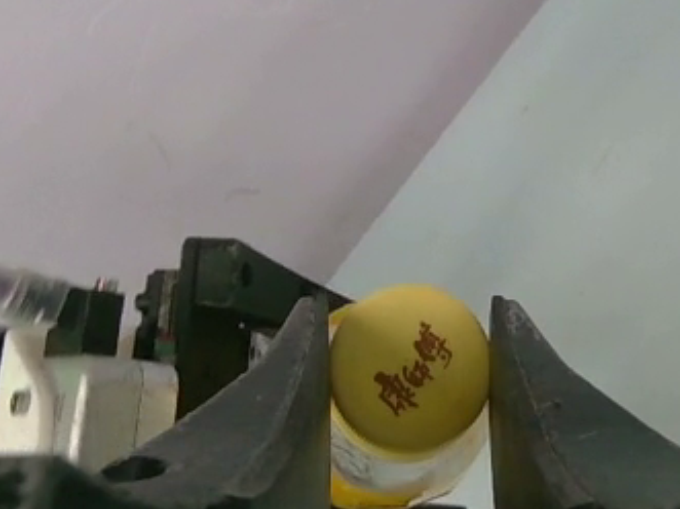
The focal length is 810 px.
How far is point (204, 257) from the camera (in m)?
0.243
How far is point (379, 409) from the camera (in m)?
0.132
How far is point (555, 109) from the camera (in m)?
0.723
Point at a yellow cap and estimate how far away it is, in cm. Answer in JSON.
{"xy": [407, 345], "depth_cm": 13.5}
